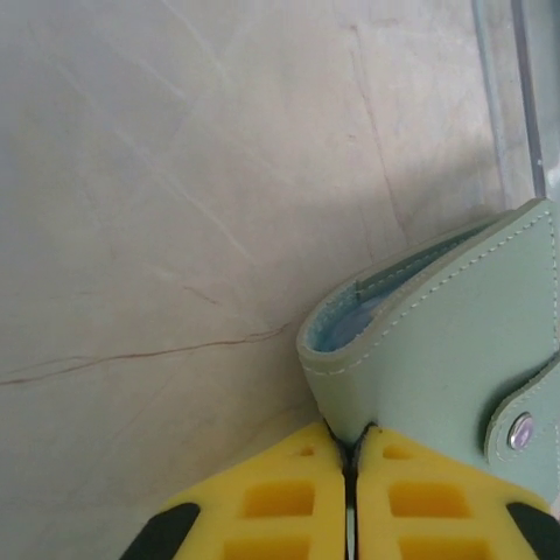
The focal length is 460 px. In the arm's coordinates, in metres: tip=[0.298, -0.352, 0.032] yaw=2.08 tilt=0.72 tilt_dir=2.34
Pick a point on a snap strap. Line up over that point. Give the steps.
Snap strap: at (522, 428)
Where the gripper would land: (314, 427)
Gap right in the image ≈ 0.047 m
Gap up in the image ≈ -0.009 m
Image right, in the arm's axes = (cos(yaw), sin(yaw)) = (cos(2.08), sin(2.08)) = (-0.487, 0.873)
Image up, in the arm's axes = (-sin(yaw), cos(yaw)) = (-0.873, -0.487)
Move = gap right × image right + gap up × image up = 0.047 × (-0.487, 0.873) + (-0.009) × (-0.873, -0.487) = (-0.015, 0.045) m
Goal = tip + move = (0.298, -0.352) + (-0.015, 0.045) = (0.283, -0.307) m
Distance to move = √((-0.015)² + 0.045²) = 0.047 m
Lined up before the move (within 0.02 m)? 0.047 ≥ 0.02, so no
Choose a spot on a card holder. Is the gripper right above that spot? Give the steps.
Card holder: at (449, 351)
Where the gripper would land: (314, 427)
Gap right in the image ≈ 0.021 m
Gap up in the image ≈ 0.018 m
Image right, in the arm's axes = (cos(yaw), sin(yaw)) = (cos(2.08), sin(2.08)) = (-0.487, 0.873)
Image up, in the arm's axes = (-sin(yaw), cos(yaw)) = (-0.873, -0.487)
Move = gap right × image right + gap up × image up = 0.021 × (-0.487, 0.873) + 0.018 × (-0.873, -0.487) = (-0.026, 0.010) m
Goal = tip + move = (0.298, -0.352) + (-0.026, 0.010) = (0.272, -0.342) m
Distance to move = √((-0.026)² + 0.010²) = 0.028 m
Lined up (within 0.02 m)? 0.028 ≥ 0.02, so no
